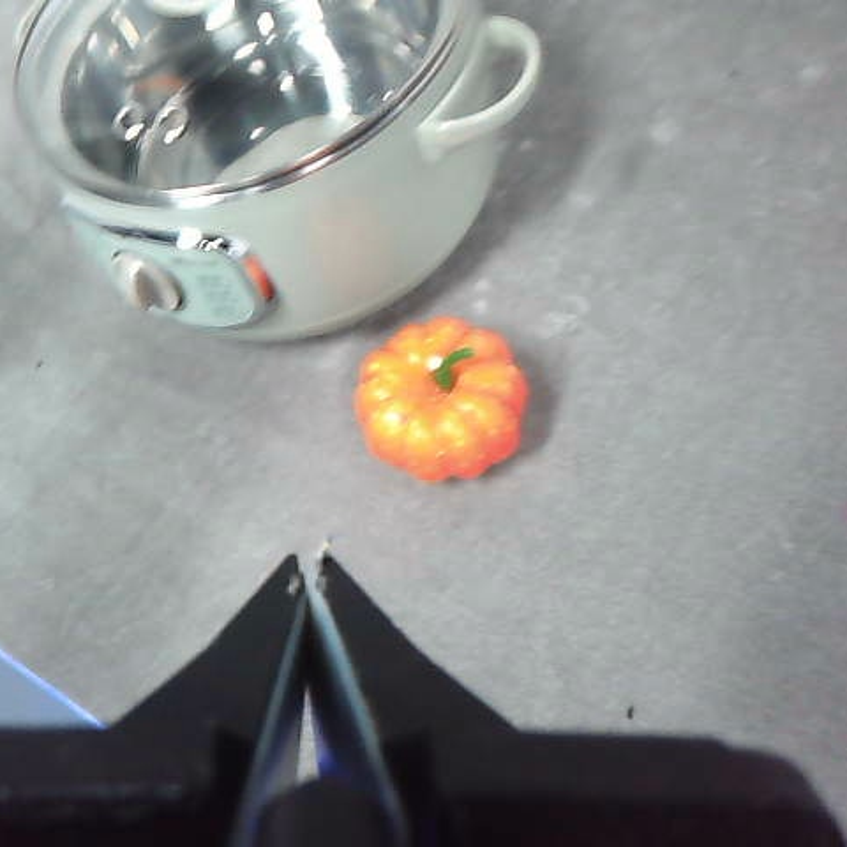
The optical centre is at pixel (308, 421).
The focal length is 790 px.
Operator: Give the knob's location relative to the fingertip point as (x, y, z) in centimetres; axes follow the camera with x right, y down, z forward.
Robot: (-8.1, -9.5, 26.5)
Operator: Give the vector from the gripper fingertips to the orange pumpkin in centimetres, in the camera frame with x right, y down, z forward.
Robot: (6.3, -3.8, 23.9)
